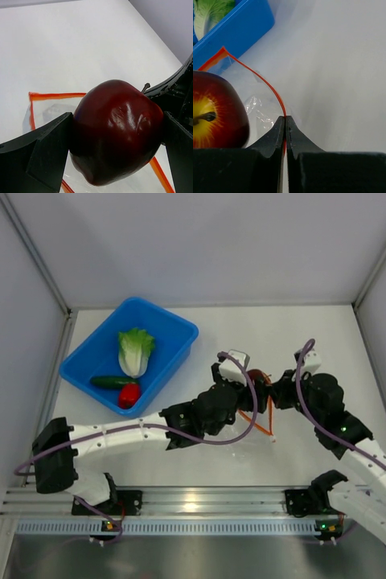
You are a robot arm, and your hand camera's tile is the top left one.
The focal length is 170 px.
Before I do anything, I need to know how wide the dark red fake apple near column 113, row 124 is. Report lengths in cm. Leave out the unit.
6.6

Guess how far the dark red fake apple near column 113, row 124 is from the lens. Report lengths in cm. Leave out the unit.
10.6

